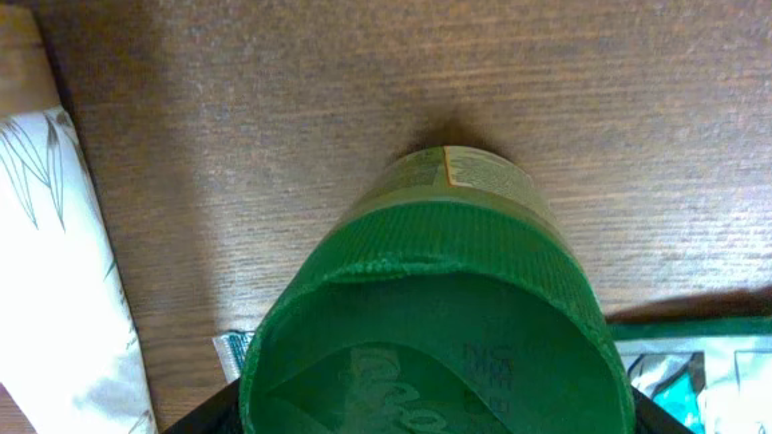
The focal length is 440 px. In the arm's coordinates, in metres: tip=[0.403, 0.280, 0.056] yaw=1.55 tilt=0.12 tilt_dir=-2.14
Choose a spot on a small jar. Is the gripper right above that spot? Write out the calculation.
Small jar: at (442, 356)
Going straight down, the gripper lands at: (423, 394)
Gap right in the picture ≈ 0.005 m
Gap up in the picture ≈ 0.016 m
Picture right, in the arm's axes = (cos(yaw), sin(yaw)) = (cos(1.55), sin(1.55)) = (0.021, 1.000)
Picture up, in the arm's axes = (-sin(yaw), cos(yaw)) = (-1.000, 0.021)
Move = gap right × picture right + gap up × picture up = 0.005 × (0.021, 1.000) + 0.016 × (-1.000, 0.021) = (-0.016, 0.005) m
Goal = tip + move = (0.403, 0.280) + (-0.016, 0.005) = (0.387, 0.285) m
Distance to move = √((-0.016)² + 0.005²) = 0.017 m
Lined up (within 0.02 m)? 0.017 < 0.02, so yes
